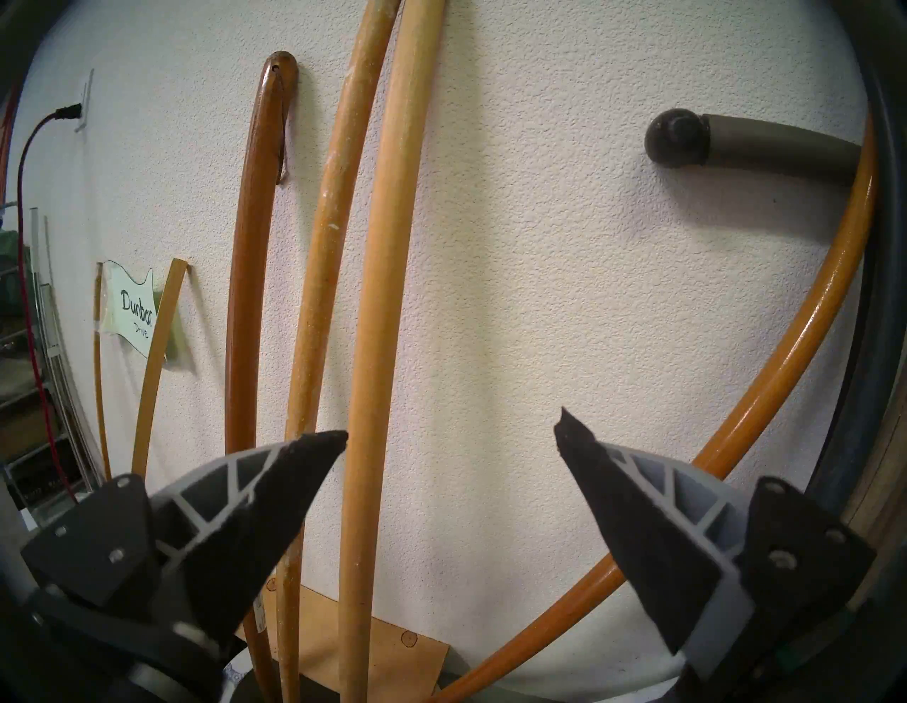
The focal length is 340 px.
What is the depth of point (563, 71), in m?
0.228
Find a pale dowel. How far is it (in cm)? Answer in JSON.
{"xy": [420, 25], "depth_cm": 21.4}
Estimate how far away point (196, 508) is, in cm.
6.0
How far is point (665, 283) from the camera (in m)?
0.253
